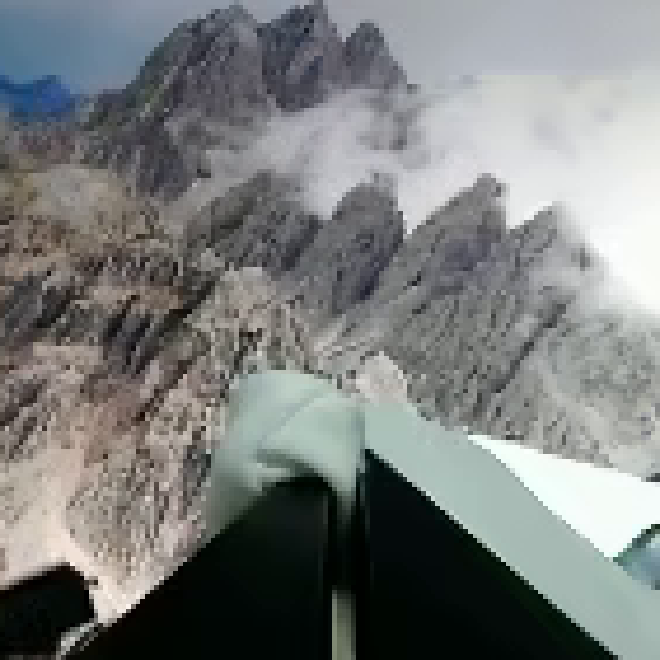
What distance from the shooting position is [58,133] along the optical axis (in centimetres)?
78.2

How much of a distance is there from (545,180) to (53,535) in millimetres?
384

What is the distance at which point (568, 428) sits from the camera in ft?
2.05

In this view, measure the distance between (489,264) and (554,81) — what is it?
156mm

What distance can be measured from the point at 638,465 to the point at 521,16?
353 millimetres

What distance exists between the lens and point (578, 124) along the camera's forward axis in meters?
0.73

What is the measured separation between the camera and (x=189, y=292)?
70.1cm

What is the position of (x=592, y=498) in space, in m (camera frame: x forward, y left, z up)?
(0.602, -0.148, -0.095)

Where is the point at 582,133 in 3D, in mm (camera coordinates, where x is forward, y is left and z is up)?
(724, -170, 133)

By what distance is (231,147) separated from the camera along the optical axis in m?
0.76

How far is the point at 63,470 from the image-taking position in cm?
64.6

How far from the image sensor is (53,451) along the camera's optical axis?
2.142 feet

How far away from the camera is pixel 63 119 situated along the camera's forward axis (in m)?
0.79

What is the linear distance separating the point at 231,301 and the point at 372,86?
196 millimetres

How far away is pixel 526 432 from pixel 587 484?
0.05 meters

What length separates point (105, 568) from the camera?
2.001 ft

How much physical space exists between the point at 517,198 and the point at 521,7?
6.72 inches

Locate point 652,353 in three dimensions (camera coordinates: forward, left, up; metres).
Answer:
(0.642, -0.194, -0.014)
